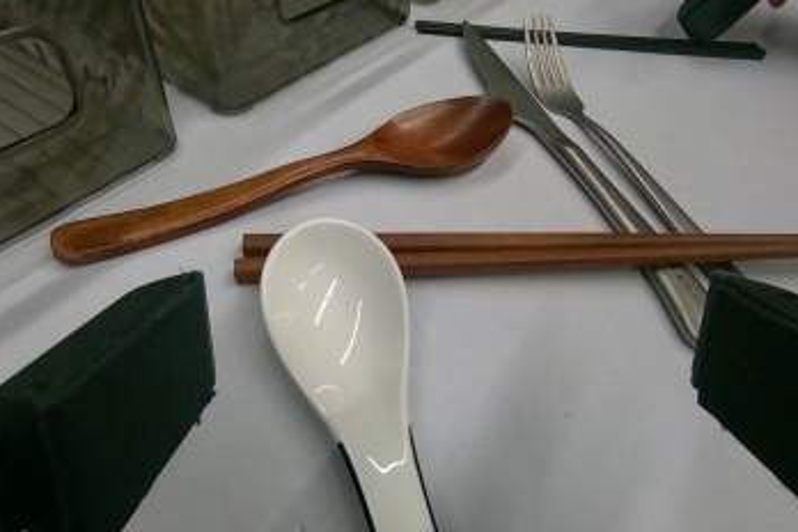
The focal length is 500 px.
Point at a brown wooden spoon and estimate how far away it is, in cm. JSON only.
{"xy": [436, 141], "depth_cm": 21.1}
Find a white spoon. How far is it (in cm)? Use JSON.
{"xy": [331, 285], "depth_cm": 15.2}
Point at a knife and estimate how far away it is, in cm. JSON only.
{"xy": [679, 290], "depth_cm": 18.0}
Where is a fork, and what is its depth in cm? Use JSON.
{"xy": [544, 58], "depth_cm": 27.6}
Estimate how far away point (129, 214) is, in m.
0.17
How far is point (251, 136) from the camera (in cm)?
21.7
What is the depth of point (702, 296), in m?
0.18
